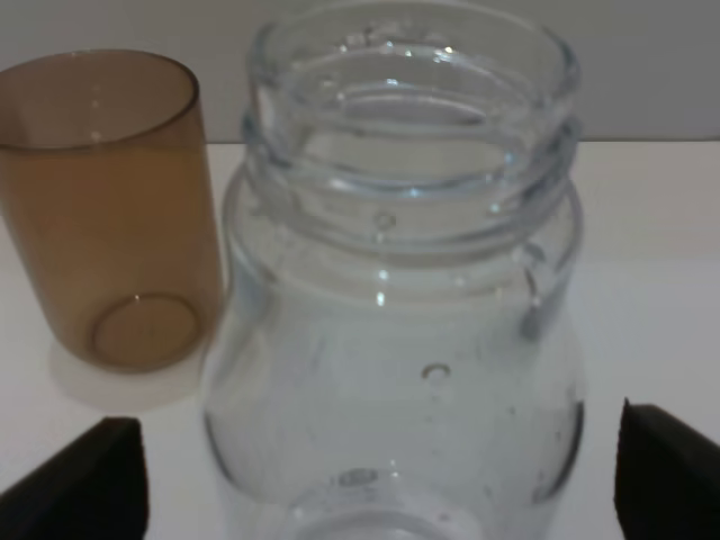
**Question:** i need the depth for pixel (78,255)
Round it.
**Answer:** 22 cm or so.

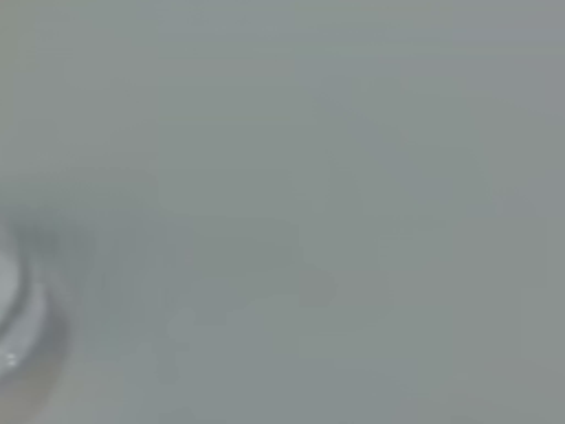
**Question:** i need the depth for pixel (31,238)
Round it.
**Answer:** 45 cm or so.

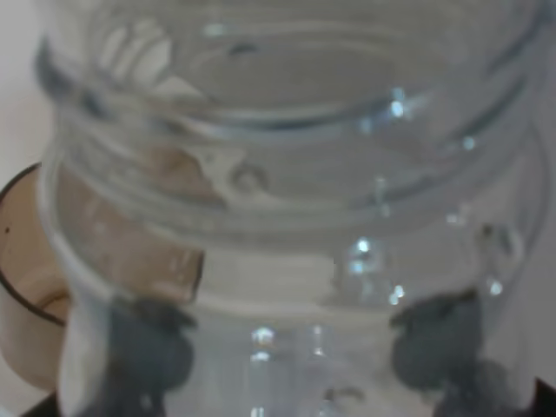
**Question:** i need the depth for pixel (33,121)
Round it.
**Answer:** 28 cm or so.

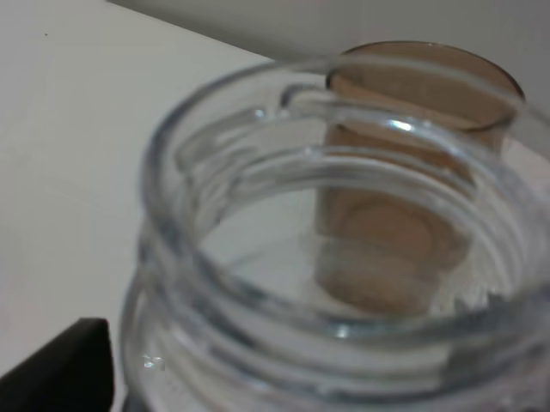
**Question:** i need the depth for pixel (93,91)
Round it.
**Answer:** 33 cm or so.

